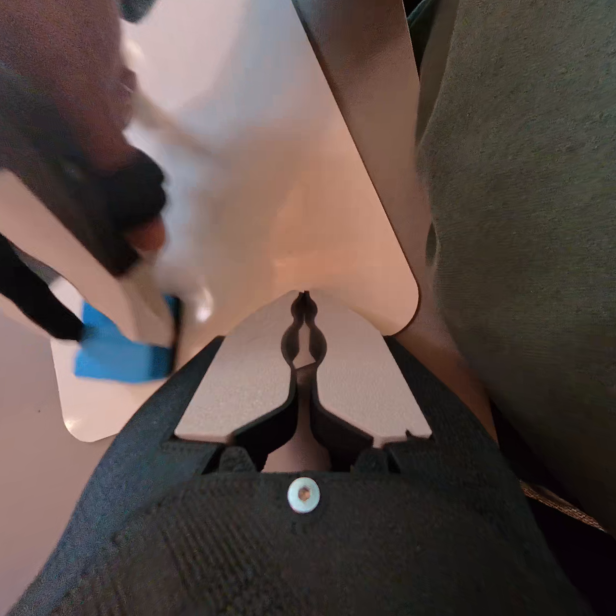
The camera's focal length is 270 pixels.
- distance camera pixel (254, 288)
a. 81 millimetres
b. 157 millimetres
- b
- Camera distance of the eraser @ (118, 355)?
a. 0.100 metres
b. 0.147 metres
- b
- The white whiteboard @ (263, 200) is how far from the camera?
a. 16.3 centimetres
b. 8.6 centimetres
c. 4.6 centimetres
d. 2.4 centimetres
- a
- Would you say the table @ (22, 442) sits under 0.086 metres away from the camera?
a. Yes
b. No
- b
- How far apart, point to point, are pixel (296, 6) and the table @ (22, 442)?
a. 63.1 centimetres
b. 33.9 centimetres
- b
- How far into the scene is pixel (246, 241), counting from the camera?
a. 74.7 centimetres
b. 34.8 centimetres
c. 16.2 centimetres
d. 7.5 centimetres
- c
